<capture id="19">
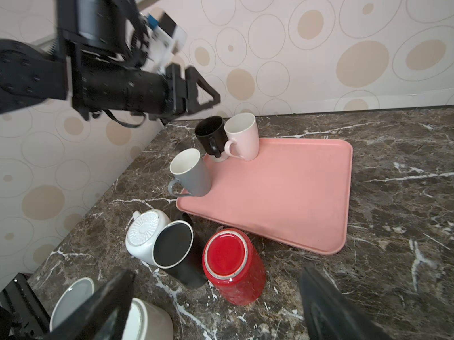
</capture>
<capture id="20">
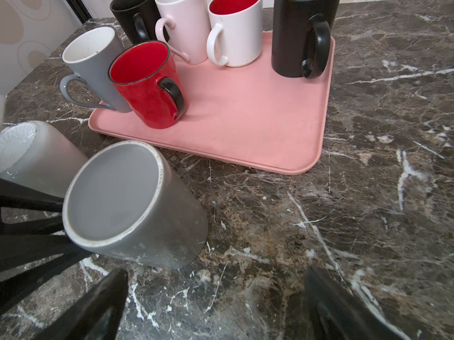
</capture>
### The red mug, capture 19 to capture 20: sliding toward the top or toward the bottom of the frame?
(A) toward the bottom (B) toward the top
(B)

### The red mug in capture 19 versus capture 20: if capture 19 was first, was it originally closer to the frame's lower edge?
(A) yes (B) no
(A)

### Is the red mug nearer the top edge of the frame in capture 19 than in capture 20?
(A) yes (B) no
(B)

